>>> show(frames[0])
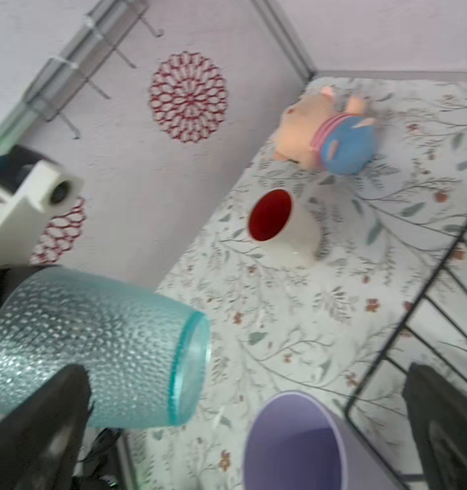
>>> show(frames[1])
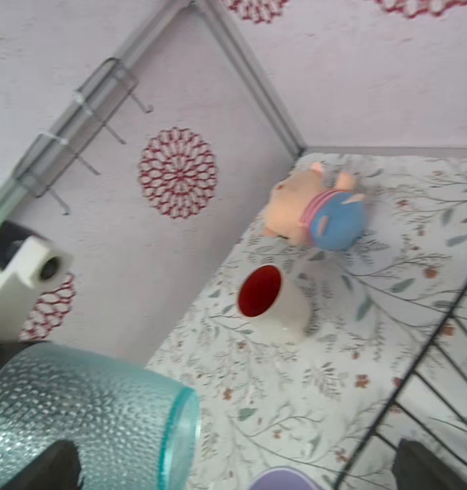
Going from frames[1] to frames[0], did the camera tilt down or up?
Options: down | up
down

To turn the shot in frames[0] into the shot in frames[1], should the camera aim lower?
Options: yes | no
no

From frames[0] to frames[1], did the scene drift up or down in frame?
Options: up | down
down

